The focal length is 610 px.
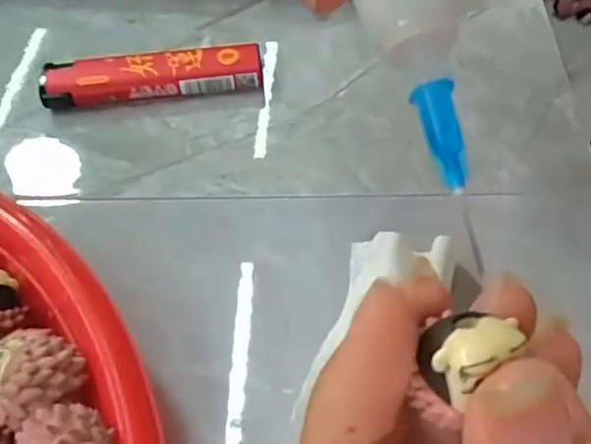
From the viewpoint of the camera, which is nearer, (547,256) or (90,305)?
(90,305)

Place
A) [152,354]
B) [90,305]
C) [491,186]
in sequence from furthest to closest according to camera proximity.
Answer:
[491,186] > [152,354] > [90,305]

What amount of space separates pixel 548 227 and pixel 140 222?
0.406 ft

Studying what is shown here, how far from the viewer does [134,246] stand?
189 millimetres

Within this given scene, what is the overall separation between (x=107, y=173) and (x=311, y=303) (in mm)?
84

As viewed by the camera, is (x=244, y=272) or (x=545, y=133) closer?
(x=244, y=272)

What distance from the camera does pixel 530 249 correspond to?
0.178 m

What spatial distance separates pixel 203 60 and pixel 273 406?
0.123 metres

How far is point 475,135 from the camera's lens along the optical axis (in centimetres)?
20.3

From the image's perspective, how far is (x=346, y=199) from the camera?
0.192 meters

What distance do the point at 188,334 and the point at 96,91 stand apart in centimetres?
9.9

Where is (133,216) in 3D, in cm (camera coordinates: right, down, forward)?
(-5.1, -0.2, 19.4)

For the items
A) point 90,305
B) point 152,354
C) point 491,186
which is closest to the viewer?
point 90,305

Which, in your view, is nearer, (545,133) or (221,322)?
(221,322)

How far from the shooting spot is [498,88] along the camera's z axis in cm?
21.4

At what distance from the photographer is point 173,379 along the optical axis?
0.530 feet

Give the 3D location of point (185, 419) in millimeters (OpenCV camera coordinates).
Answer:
(-28, 50, 155)

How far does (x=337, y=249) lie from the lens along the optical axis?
18.3 cm

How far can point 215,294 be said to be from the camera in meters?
0.177

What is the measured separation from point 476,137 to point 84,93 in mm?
136

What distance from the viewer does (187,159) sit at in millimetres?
206

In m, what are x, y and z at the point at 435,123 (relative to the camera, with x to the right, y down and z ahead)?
(0.021, -0.015, 0.094)

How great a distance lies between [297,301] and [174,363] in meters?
0.038
